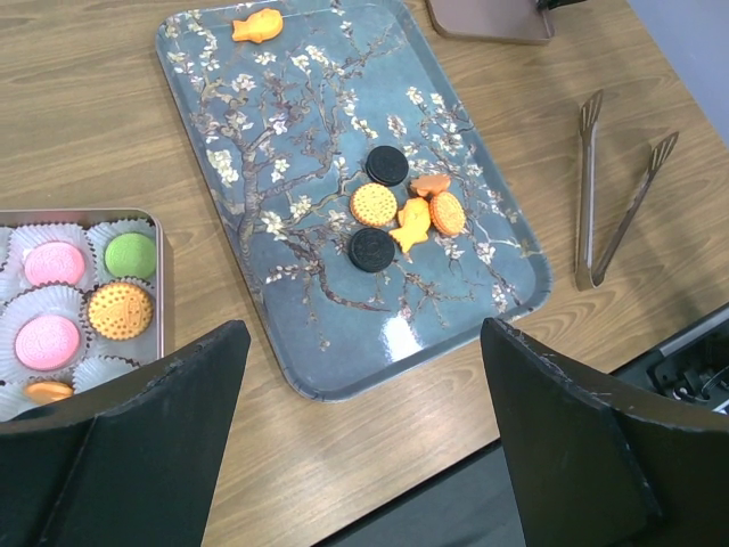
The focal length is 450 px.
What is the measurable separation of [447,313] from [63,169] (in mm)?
398

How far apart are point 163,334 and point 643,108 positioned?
69.0cm

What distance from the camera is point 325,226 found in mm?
455

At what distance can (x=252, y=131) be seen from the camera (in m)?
0.469

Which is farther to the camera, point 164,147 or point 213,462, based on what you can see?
point 164,147

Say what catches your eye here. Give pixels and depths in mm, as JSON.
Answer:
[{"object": "flowery tray", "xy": [286, 137], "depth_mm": 476}, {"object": "tin", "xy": [158, 285], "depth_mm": 351}]

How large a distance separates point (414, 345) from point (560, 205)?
0.877ft

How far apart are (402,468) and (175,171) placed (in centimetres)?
36.2

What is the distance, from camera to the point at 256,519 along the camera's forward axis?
36.9 cm

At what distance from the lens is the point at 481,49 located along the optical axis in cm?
59.4

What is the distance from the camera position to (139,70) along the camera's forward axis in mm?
467

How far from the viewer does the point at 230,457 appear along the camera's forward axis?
14.86 inches

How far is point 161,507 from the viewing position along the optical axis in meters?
0.090

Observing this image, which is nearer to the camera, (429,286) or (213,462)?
(213,462)

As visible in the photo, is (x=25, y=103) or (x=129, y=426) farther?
(x=25, y=103)

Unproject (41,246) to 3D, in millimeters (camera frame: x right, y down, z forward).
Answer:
(-274, -25, 368)

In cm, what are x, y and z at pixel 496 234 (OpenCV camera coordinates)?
(14.4, -4.8, 50.3)

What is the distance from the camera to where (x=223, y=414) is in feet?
0.415
